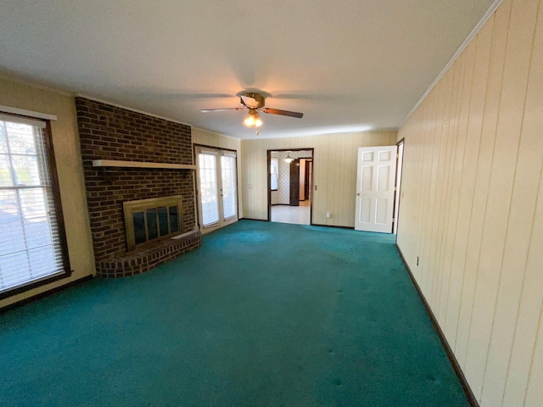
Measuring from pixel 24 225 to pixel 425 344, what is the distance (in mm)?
4058

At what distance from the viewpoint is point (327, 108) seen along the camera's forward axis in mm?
3244

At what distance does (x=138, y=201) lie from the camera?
3.44 m

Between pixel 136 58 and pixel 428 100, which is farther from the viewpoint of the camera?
pixel 428 100

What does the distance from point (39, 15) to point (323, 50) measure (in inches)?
73.0

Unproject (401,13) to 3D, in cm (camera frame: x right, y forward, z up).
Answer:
(78, 131, 114)

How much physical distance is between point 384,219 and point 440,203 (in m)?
3.06

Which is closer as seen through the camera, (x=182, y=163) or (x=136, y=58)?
(x=136, y=58)

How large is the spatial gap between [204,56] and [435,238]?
2627mm

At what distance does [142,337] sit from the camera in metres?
1.87

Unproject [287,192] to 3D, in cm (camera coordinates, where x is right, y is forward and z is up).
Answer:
(66, 923, 48)

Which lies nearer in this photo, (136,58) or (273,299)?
(136,58)

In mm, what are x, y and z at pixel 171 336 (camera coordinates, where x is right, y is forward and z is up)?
(-859, 1887, -1144)

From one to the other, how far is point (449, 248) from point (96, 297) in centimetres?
359

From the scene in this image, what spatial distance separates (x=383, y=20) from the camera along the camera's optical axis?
1.38 metres

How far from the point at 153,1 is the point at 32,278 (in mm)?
3062

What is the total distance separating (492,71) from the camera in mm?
1271

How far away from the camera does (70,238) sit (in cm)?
273

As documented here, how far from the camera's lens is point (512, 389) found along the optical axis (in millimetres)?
1022

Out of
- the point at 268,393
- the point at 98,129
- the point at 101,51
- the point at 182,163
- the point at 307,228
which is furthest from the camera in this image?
the point at 307,228

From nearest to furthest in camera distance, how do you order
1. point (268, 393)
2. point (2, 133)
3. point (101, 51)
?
point (268, 393)
point (101, 51)
point (2, 133)

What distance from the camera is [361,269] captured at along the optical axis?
124 inches

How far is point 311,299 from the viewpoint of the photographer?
7.89 feet
